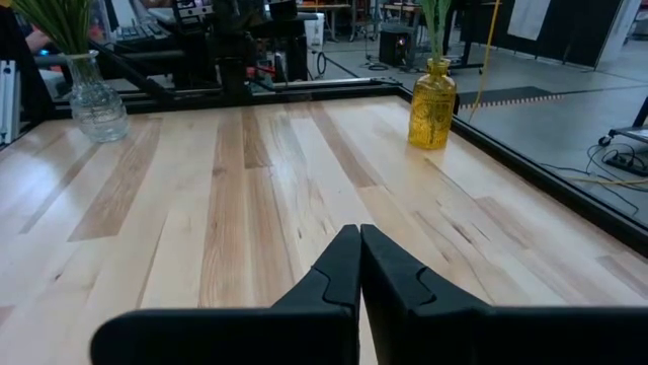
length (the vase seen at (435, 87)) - 126 millimeters
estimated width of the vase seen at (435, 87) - 60 millimeters
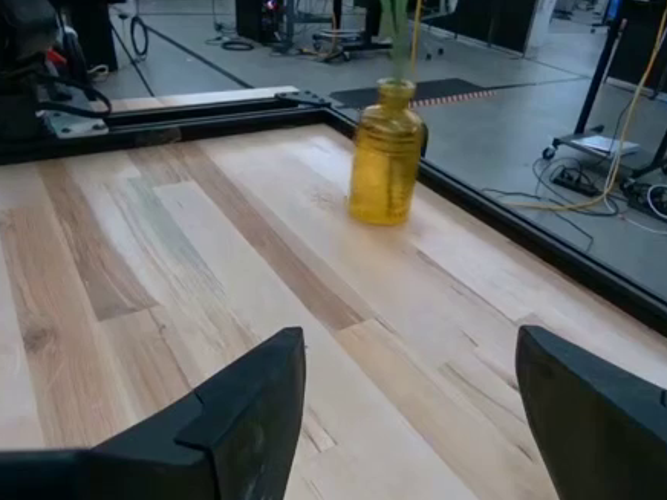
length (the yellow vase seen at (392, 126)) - 132 millimeters
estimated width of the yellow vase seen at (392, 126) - 62 millimeters
